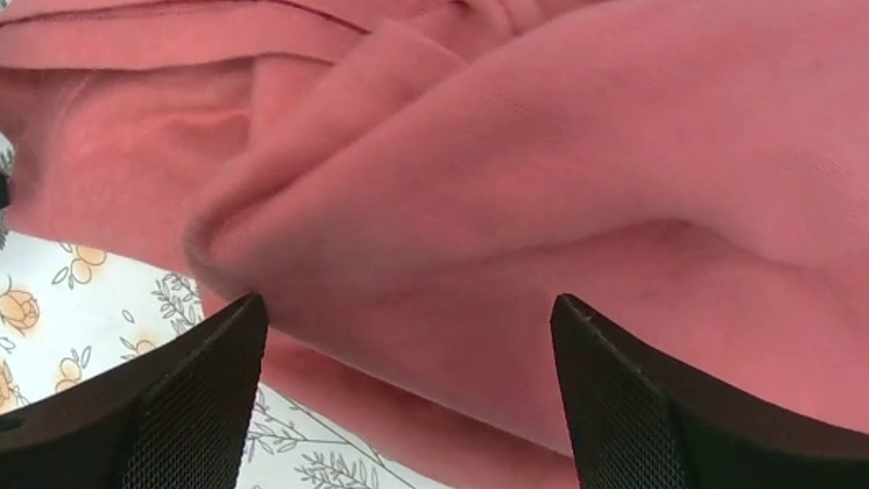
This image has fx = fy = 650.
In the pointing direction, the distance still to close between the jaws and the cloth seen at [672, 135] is 2.7 cm.
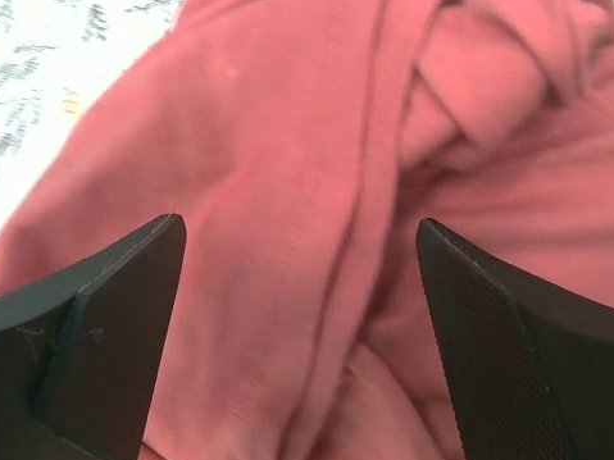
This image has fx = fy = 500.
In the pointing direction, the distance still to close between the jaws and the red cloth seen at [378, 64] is 3.5 cm.
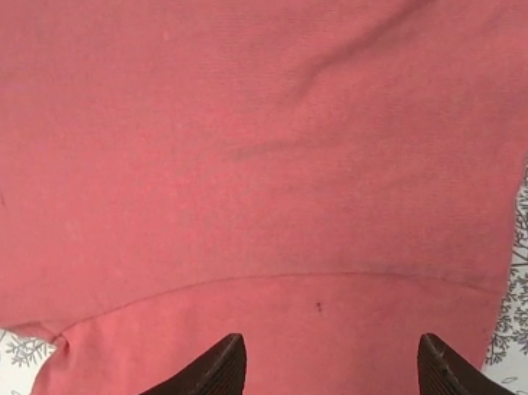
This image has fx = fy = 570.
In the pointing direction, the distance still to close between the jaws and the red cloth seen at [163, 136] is 10.6 cm.
